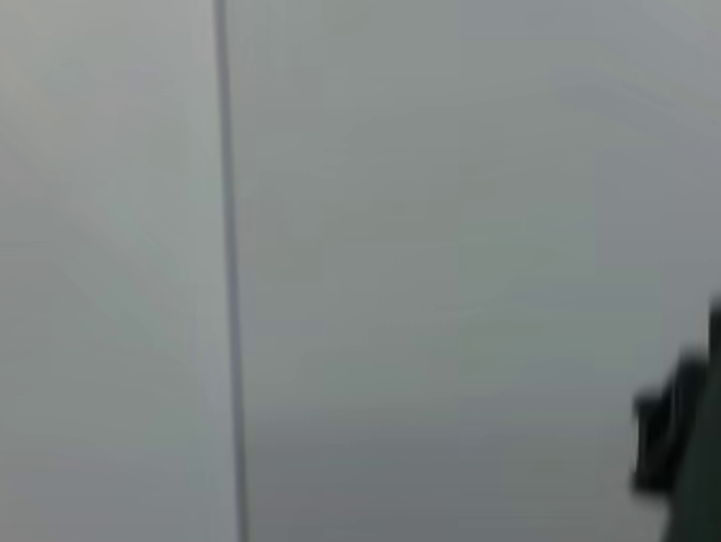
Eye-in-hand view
Operator: Which is closer to the camera if you compare the point at (43,494) and the point at (514,49)?
Robot: The point at (43,494)
Operator: Which one is closer to the lens, the point at (100,492) or the point at (483,47), in this image?
Robot: The point at (100,492)
Operator: how far between the point at (514,49) and the point at (43,494)
Robot: 0.416 m
Operator: how far away is the point at (548,58) from the camera in this shot
Robot: 0.848 m
Operator: how far away is the point at (75,303) from the camera in this shot
Robot: 0.721 m
Operator: Guess how far the point at (89,68) is from the lens.
Robot: 0.764 m
